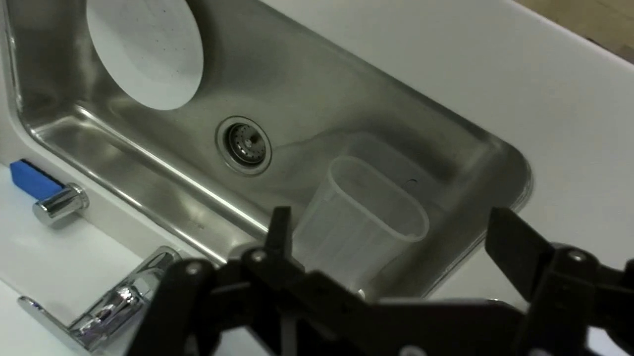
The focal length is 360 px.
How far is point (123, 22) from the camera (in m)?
0.61
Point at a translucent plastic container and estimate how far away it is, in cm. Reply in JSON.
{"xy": [364, 220], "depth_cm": 52.7}
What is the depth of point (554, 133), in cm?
31.2
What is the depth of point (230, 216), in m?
0.72
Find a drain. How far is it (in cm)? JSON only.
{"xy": [243, 142], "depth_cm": 65.1}
